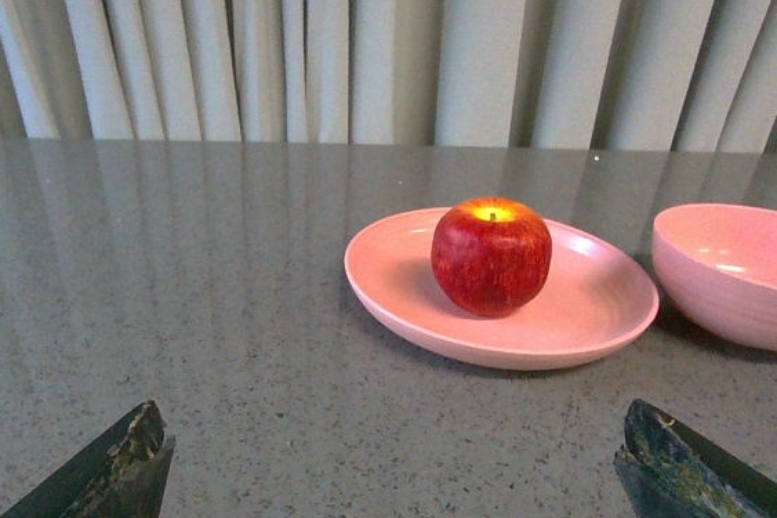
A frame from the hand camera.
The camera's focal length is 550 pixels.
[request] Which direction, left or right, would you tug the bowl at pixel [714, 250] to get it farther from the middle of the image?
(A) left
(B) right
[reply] B
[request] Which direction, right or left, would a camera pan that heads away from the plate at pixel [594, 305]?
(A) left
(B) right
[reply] A
